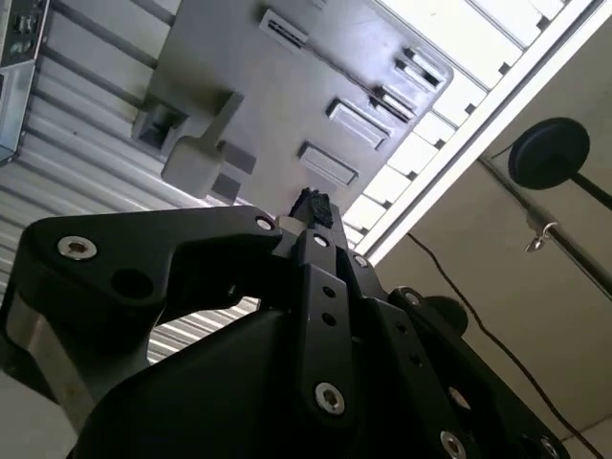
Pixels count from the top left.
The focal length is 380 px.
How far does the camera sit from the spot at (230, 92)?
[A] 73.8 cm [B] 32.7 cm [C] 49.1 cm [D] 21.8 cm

B

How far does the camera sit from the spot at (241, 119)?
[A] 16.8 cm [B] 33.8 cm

B

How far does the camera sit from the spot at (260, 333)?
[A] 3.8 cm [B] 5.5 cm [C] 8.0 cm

C

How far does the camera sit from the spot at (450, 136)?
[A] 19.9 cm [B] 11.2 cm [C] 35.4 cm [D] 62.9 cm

C

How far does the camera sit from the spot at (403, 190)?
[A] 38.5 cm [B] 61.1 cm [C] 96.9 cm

A

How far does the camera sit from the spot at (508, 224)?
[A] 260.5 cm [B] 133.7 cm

B

